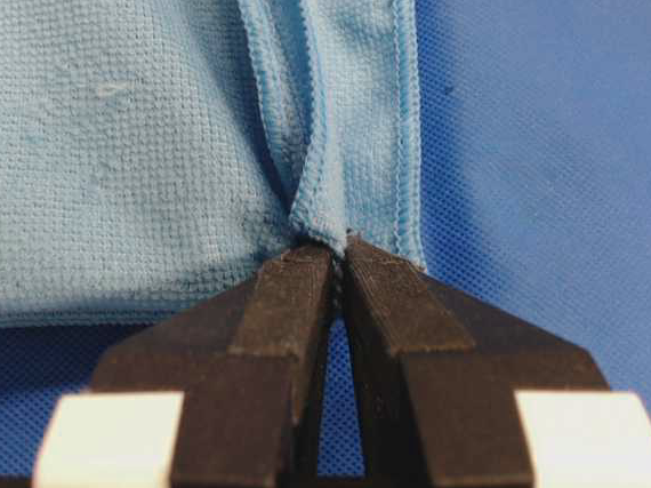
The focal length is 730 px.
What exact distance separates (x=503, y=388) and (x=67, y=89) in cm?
13.0

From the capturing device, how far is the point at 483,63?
187mm

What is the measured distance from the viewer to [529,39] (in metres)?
0.190

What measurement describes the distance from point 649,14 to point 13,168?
167 millimetres

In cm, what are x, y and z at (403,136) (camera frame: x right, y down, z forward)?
(1.8, -2.5, 17.2)

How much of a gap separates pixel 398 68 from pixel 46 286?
95 mm

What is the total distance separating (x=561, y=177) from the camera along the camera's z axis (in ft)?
0.593

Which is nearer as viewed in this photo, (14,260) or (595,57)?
(14,260)

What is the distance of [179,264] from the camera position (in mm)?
159

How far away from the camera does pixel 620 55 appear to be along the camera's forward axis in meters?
0.191

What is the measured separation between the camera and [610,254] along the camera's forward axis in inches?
6.96

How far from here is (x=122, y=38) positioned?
0.544 ft

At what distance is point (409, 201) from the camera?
17.0 cm

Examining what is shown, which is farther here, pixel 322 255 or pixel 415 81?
pixel 415 81

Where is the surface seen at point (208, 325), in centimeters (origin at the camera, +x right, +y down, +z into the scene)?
(-1.5, 1.1, 9.5)

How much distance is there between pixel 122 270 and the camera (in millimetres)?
158

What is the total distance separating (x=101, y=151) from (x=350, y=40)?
0.065 meters

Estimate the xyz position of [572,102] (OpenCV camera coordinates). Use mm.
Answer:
(63, -36, 186)

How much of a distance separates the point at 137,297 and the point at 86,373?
1.11 inches

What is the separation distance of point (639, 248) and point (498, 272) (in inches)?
1.40
